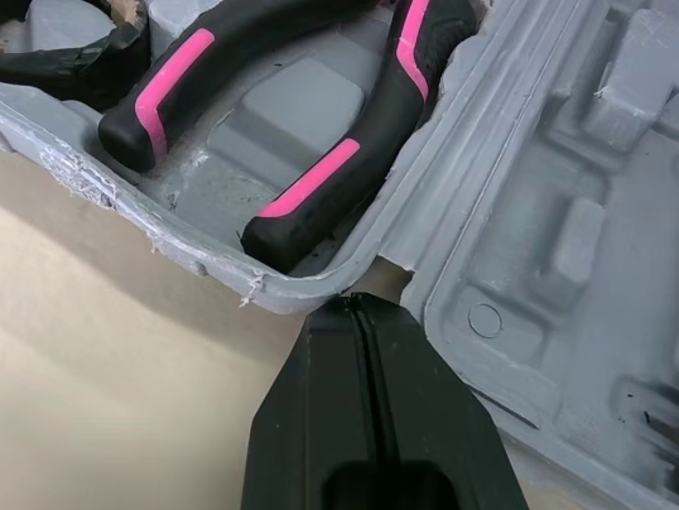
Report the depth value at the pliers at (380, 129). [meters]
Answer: 0.114
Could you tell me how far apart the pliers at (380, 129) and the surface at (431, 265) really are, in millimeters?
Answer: 36
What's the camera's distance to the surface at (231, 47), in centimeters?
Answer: 11.5
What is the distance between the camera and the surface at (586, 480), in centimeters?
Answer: 8.2
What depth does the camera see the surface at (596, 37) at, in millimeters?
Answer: 148
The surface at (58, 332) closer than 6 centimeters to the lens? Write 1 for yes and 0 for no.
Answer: 0
